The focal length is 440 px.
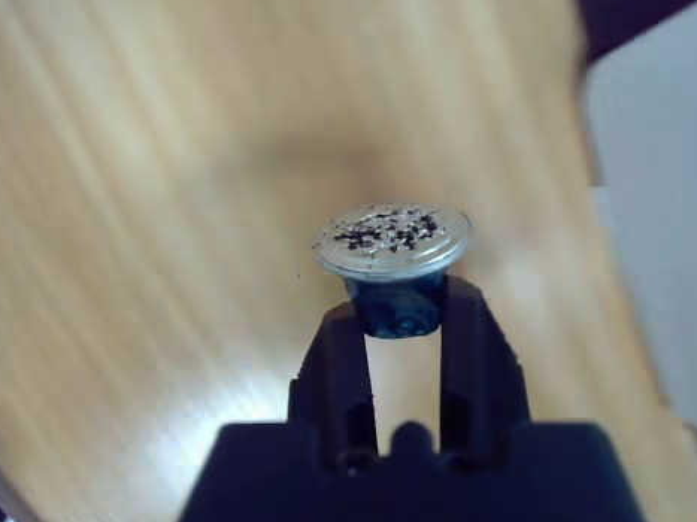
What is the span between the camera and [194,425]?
0.595 ft

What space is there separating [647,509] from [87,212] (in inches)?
11.66

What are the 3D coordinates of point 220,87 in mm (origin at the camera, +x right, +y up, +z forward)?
(-45, 62, 176)

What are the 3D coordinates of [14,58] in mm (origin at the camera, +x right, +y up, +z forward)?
(-110, 67, 169)

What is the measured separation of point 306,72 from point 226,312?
3.77 inches

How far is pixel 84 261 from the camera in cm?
17.5

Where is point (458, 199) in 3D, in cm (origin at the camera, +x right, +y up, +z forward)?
(4.7, 2.6, 18.7)

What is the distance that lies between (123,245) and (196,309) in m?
0.034

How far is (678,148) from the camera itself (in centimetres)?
14.6

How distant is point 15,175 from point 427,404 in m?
0.176

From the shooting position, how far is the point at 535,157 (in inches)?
7.47

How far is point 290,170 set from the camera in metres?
0.180

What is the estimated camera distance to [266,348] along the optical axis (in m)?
0.183

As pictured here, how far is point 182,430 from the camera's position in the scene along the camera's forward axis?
0.594ft

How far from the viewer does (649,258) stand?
17.6 centimetres

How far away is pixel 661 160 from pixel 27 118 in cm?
22.2

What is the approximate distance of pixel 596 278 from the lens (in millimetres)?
196

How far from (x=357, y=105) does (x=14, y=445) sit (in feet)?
0.603

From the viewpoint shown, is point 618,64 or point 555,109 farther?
point 555,109

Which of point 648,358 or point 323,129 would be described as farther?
point 648,358

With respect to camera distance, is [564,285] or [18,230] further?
[564,285]
